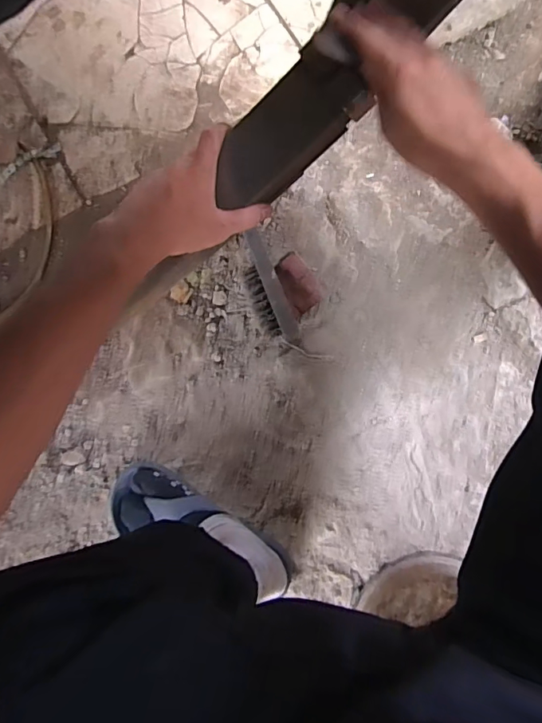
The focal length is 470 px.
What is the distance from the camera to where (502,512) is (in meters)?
0.446

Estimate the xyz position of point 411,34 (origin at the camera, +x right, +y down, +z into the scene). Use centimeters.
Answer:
(10.4, -24.3, 30.6)

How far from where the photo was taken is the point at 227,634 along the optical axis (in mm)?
326

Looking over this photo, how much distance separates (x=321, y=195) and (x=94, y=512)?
20.99 inches

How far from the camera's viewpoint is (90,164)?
27.95 inches

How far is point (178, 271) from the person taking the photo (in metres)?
0.448

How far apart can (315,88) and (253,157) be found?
0.266 feet

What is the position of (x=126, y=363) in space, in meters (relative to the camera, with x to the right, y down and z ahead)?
(-0.195, -0.004, 0.688)

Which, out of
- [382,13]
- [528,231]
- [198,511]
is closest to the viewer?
[528,231]

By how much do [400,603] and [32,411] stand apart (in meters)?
0.473

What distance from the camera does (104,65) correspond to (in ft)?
2.316

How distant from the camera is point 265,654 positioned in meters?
0.332

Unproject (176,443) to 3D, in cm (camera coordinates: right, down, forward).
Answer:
(-12.4, 10.5, 69.1)

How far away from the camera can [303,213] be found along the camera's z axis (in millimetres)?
644

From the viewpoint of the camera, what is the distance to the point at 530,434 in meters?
0.435

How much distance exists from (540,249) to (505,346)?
40.8 cm

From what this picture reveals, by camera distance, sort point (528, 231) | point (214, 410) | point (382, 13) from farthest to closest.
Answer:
point (214, 410) > point (382, 13) > point (528, 231)

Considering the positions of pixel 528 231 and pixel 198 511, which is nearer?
pixel 528 231

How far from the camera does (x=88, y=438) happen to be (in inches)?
27.37

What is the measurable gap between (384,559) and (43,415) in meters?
0.524

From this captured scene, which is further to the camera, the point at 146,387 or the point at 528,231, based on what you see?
the point at 146,387

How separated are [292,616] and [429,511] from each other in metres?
0.342

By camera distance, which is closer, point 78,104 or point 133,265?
point 133,265
